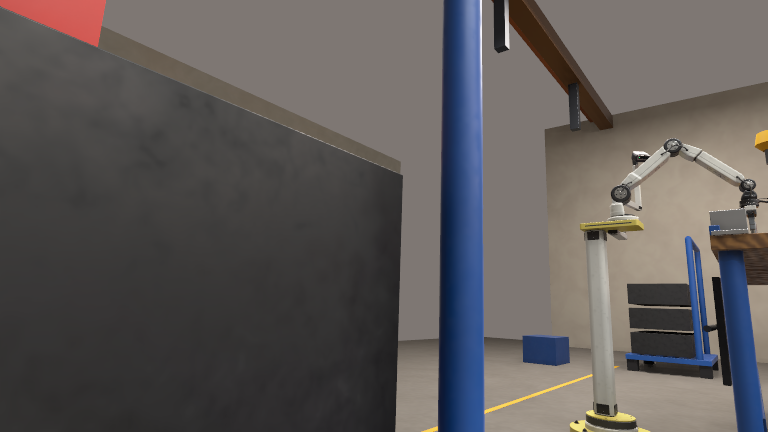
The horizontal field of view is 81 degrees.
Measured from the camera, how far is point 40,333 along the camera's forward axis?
1.051 feet

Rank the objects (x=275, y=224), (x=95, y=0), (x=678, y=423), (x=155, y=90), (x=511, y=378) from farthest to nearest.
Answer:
(x=511, y=378)
(x=678, y=423)
(x=95, y=0)
(x=275, y=224)
(x=155, y=90)

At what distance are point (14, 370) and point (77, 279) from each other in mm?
70

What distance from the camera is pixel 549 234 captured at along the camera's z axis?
8.393 meters

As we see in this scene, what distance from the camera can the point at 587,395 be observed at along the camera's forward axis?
10.561 ft

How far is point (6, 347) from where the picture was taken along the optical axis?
305mm

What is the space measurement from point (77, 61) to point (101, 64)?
0.017m

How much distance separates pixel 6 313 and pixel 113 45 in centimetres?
710.8

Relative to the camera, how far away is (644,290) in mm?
4853

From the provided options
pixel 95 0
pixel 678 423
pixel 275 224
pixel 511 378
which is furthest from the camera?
pixel 511 378

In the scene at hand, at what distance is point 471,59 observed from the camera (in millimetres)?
656

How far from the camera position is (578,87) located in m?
6.546

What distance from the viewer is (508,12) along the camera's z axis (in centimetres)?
459.7

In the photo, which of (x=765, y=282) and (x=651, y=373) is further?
(x=651, y=373)

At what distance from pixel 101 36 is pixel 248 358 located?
7069 mm

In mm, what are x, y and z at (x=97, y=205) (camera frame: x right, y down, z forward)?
(-228, -8, 357)

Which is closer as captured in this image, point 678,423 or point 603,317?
point 603,317

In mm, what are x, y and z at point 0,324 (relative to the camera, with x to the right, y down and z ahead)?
(-259, 73, 304)

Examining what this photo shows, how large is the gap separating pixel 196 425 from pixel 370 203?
33.6 cm

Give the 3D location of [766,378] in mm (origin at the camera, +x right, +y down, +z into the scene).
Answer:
(3876, 1647, 4550)

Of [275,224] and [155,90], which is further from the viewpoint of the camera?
[275,224]

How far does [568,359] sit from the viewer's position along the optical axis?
5280mm

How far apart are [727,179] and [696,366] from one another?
4526mm
